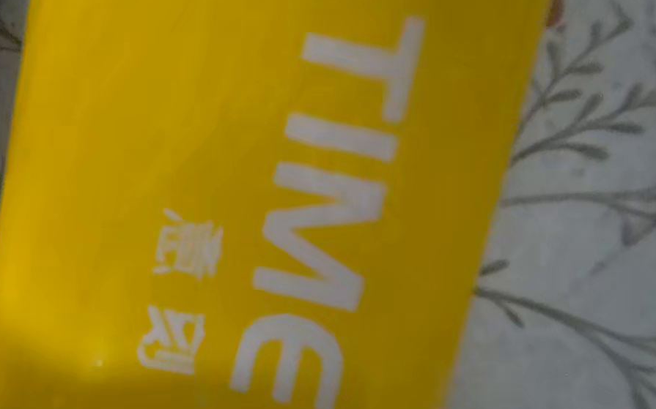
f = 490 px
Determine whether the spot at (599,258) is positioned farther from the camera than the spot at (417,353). Yes
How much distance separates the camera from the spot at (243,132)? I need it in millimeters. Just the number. 71
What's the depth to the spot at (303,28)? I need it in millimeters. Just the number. 73
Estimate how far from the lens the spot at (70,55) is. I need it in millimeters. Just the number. 71
